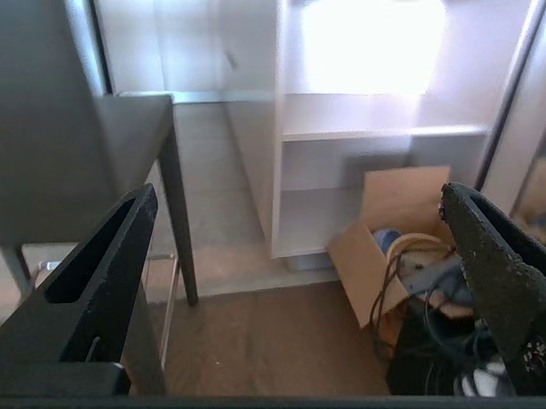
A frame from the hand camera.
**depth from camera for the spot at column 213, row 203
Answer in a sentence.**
The distance from the camera to the spot at column 213, row 203 is 54.5 in.

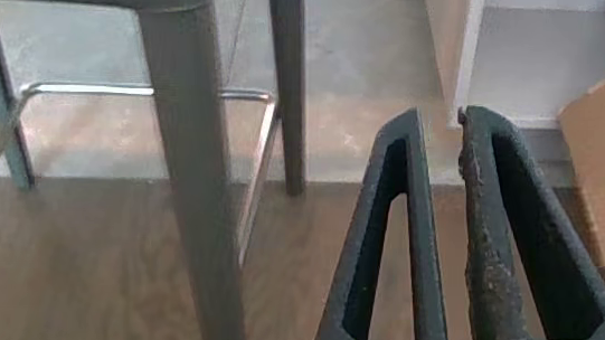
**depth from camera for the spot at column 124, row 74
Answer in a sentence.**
The distance from the camera to the spot at column 124, row 74 is 49.8 in.

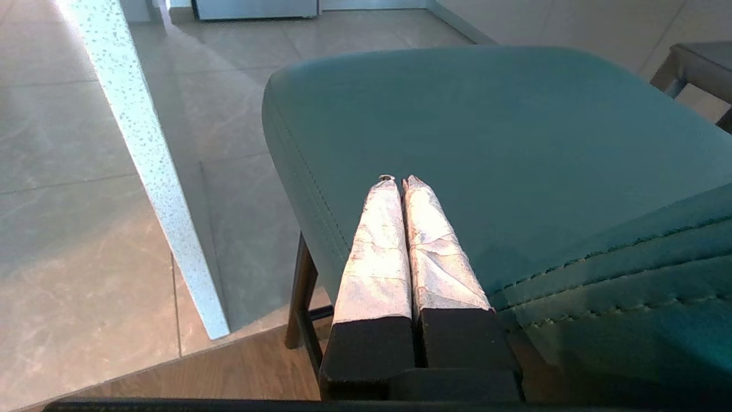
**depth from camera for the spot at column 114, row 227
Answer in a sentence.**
The distance from the camera to the spot at column 114, row 227 is 37.3 in.

